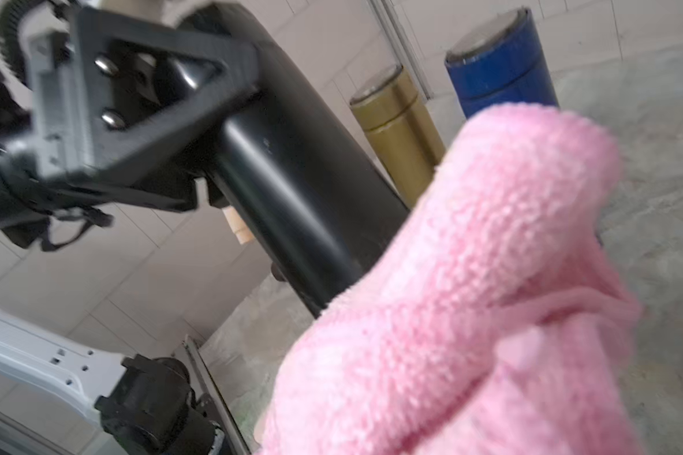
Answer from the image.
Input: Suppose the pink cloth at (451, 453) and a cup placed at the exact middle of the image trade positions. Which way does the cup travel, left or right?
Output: right
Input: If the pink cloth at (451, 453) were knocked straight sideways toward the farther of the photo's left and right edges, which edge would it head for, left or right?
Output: left
